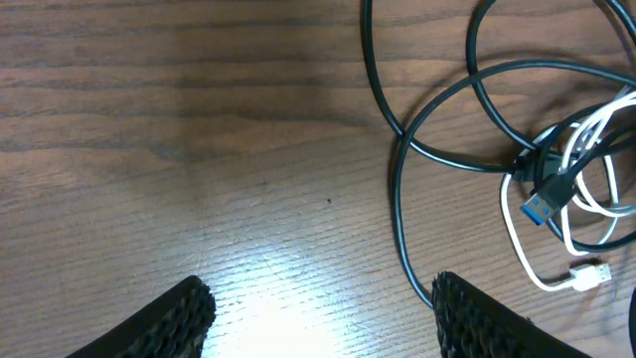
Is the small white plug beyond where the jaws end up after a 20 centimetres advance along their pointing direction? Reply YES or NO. NO
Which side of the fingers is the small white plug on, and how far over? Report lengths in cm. right: 17.8
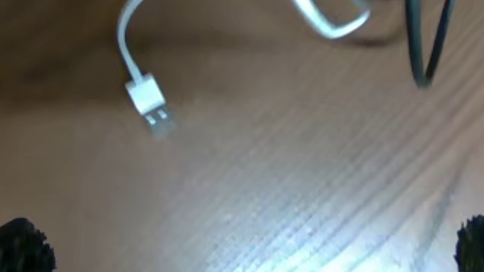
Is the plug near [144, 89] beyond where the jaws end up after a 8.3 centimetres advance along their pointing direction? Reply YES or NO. YES
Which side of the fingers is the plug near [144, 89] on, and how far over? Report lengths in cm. left: 5.1
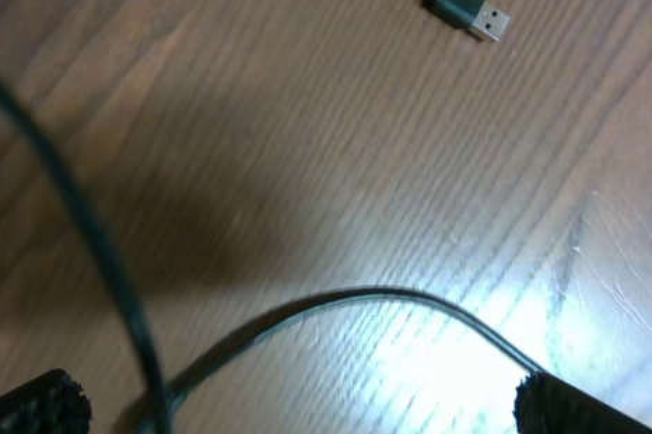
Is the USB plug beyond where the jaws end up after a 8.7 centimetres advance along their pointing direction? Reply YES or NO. YES
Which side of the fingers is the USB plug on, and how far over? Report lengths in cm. right: 7.6
